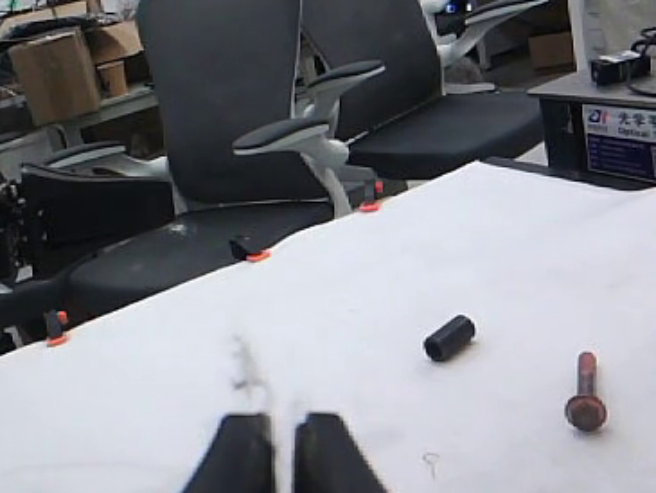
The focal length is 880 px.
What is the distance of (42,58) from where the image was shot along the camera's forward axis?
221.7 cm

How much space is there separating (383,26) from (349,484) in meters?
2.19

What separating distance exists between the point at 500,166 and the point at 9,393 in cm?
52.9

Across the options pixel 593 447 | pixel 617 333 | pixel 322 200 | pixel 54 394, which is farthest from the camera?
pixel 322 200

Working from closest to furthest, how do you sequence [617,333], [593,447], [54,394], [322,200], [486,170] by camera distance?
[593,447]
[617,333]
[54,394]
[486,170]
[322,200]

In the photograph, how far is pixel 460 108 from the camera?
2.15m

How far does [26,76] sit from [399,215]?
5.430 feet

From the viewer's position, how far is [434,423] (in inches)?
19.86

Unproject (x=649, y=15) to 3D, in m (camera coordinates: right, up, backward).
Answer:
(1.181, 0.851, -3.324)

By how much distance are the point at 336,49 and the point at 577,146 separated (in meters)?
1.25

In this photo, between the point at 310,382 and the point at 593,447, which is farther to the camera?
the point at 310,382

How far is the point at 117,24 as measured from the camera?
247.7 centimetres

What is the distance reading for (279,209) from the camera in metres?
1.71

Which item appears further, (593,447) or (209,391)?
(209,391)

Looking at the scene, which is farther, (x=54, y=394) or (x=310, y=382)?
(x=54, y=394)

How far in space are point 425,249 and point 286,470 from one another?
0.31 metres

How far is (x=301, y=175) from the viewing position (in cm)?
172.8

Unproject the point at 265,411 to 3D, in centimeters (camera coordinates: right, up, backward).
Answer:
(-4.0, -10.5, -56.1)

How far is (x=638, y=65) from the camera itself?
880mm

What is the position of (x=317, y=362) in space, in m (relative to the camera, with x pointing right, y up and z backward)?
(-0.008, -0.080, -0.608)

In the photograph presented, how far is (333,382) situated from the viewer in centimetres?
57.6

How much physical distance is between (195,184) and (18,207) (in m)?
1.43

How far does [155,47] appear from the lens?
5.843ft
